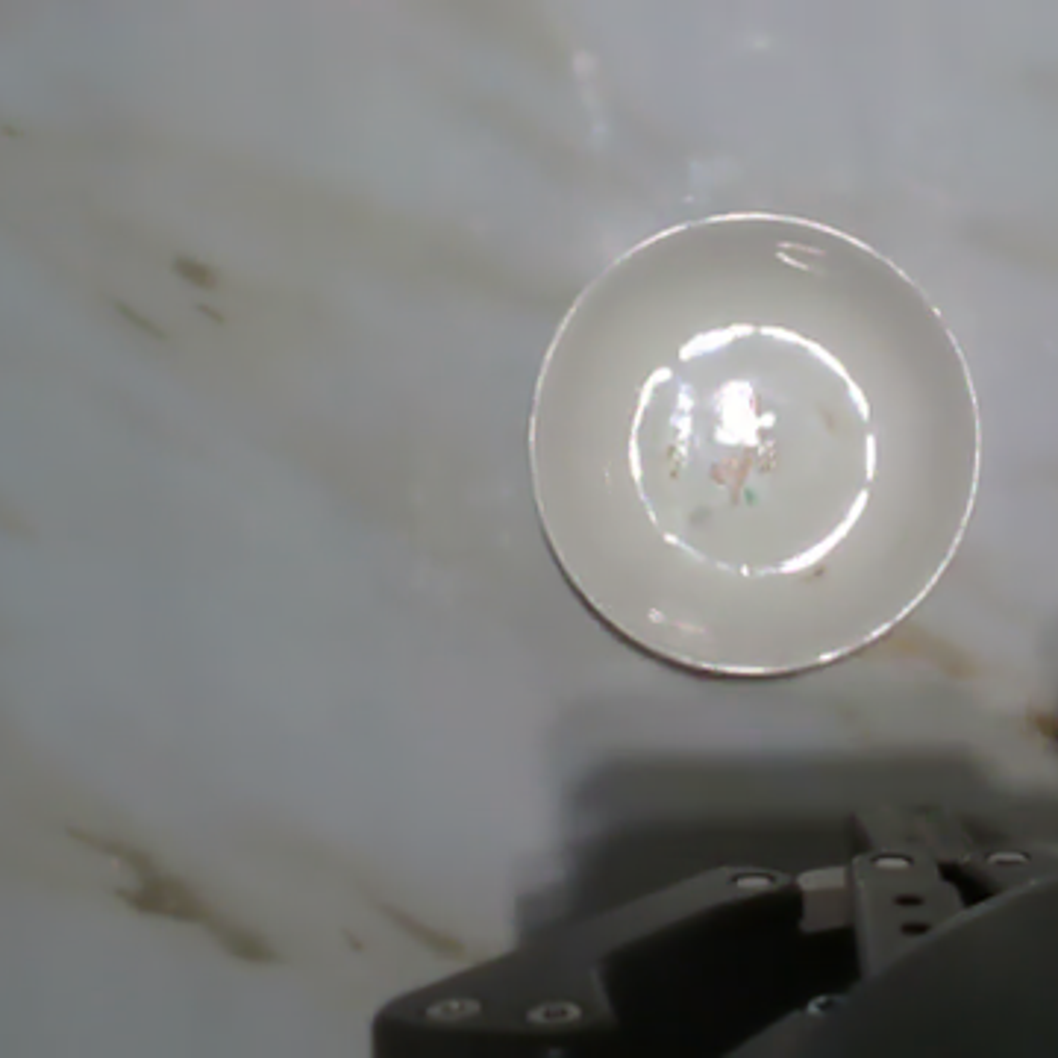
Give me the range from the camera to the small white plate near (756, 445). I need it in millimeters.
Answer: 314
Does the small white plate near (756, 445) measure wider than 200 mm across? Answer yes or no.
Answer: no
